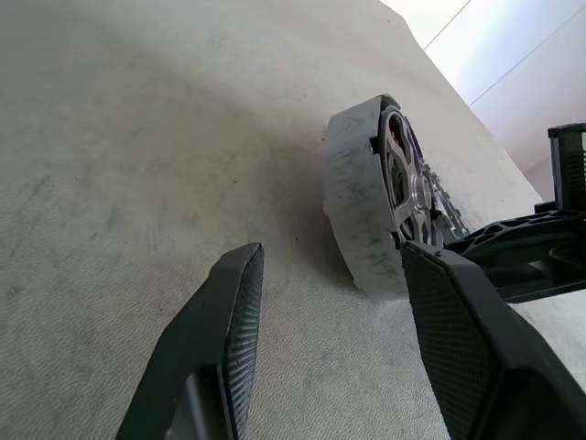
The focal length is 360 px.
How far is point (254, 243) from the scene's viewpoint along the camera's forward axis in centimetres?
11.6

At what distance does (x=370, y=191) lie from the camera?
0.448 ft

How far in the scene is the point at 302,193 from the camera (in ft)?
0.595

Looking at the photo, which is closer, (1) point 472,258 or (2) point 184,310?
(2) point 184,310

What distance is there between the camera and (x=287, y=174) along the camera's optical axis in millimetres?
183

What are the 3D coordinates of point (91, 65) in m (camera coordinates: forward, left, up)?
(0.145, 0.084, 0.066)

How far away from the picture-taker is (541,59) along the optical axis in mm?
1028

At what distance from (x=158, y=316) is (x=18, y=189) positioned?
0.055 m

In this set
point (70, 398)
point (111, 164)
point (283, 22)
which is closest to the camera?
point (70, 398)

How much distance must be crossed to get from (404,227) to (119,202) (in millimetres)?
107

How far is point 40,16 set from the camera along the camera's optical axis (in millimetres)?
144

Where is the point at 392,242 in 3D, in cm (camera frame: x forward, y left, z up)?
(13.7, -3.7, -0.7)

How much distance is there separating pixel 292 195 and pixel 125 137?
78 millimetres

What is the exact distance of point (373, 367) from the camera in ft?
0.487

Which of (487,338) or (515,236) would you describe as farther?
(515,236)

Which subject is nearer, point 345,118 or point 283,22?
point 345,118

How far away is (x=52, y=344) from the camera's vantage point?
87 mm

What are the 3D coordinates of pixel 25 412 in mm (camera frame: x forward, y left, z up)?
(76, 58, -40)

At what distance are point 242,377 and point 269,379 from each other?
45mm

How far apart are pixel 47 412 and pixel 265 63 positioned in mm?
229

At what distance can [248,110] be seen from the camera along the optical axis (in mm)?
196

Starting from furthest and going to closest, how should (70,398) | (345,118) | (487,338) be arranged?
(345,118) → (70,398) → (487,338)

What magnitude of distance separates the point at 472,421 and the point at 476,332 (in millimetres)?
18
